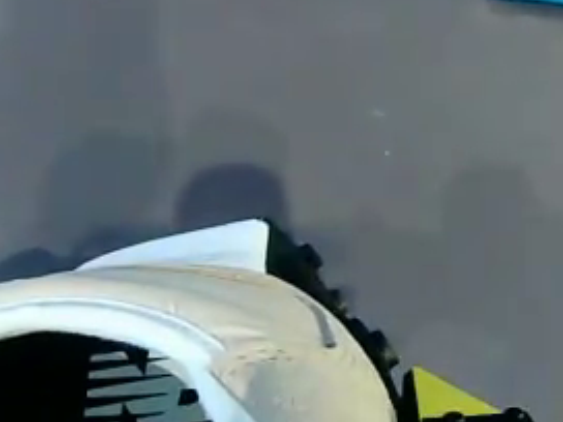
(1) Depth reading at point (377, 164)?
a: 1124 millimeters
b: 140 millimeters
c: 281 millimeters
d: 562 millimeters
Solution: c: 281 millimeters
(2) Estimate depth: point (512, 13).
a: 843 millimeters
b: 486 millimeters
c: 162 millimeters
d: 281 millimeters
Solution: d: 281 millimeters
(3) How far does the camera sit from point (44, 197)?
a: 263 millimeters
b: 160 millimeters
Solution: a: 263 millimeters
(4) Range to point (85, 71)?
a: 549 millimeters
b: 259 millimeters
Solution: b: 259 millimeters
